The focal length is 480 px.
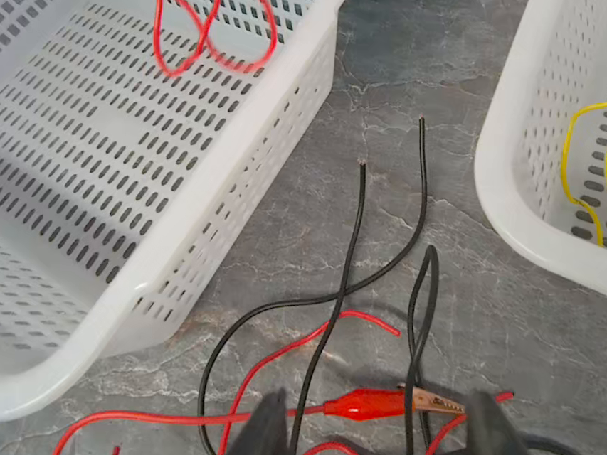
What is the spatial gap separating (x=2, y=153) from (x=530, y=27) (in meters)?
0.38

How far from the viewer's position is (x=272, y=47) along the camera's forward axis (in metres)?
0.34

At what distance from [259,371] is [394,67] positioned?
203 millimetres

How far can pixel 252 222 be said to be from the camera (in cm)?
31.4

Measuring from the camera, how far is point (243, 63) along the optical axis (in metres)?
0.36

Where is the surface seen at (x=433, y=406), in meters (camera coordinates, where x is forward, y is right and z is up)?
(0.244, 0.066, -0.080)

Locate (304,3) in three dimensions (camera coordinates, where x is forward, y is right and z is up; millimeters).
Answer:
(296, 1, 137)

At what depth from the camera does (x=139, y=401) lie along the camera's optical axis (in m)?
0.29

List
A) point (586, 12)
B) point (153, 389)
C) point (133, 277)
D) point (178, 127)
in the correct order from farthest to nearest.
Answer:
point (178, 127), point (153, 389), point (586, 12), point (133, 277)

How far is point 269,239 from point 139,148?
12.1 centimetres

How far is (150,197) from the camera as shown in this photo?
337 mm

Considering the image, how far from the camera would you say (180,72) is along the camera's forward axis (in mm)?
372

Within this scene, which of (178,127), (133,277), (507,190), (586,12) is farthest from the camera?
(178,127)

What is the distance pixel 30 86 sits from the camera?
0.41 metres

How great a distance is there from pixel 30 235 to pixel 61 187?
34 millimetres

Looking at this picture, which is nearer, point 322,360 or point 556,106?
point 556,106

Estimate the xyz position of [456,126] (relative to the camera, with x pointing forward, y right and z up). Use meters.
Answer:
(0.294, 0.100, 0.062)

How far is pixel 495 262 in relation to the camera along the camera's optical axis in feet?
0.85

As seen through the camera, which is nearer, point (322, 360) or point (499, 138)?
point (499, 138)

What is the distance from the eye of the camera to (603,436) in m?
0.22

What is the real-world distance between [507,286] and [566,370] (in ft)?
0.15

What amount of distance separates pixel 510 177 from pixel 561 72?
8.3 cm

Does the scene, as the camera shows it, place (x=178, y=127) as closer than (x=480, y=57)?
No
